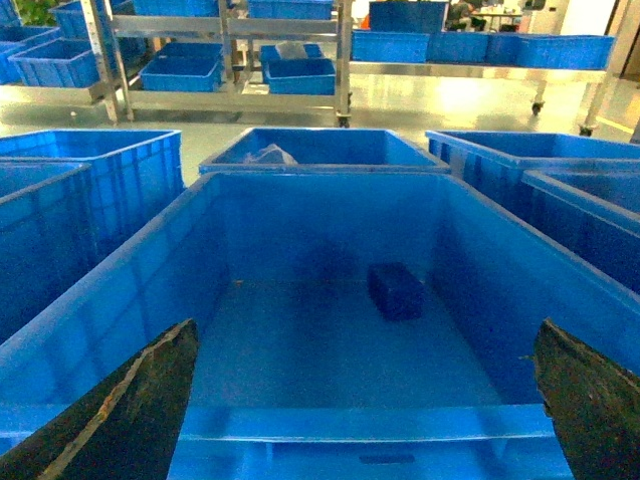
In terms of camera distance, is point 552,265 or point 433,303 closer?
point 552,265

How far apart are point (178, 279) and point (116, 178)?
0.383 m

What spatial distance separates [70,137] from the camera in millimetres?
964

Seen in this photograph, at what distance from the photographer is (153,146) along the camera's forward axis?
0.812 m

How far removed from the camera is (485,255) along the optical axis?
0.398 meters

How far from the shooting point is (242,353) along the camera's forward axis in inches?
17.13

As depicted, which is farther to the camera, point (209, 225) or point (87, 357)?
point (209, 225)

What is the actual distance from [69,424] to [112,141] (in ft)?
3.394

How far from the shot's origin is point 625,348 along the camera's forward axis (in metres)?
0.220

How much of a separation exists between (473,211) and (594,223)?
12.0cm

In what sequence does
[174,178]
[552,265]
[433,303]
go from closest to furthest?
[552,265], [433,303], [174,178]

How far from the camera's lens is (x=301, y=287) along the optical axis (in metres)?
0.556

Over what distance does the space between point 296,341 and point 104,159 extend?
1.390 feet

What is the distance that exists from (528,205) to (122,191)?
2.066ft

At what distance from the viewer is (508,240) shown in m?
0.353

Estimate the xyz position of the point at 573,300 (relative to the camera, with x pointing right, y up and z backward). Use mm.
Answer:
(170, -41, -265)

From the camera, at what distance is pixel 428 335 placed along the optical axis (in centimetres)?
45.8

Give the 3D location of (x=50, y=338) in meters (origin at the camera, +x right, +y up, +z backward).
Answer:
(-0.130, -0.048, -0.195)

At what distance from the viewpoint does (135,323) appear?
11.03 inches

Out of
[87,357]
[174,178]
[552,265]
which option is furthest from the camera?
[174,178]

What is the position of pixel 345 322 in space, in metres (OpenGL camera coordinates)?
(0.030, -0.100, -0.485)

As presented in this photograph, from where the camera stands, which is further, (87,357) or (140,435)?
(87,357)

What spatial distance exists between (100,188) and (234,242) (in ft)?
0.782
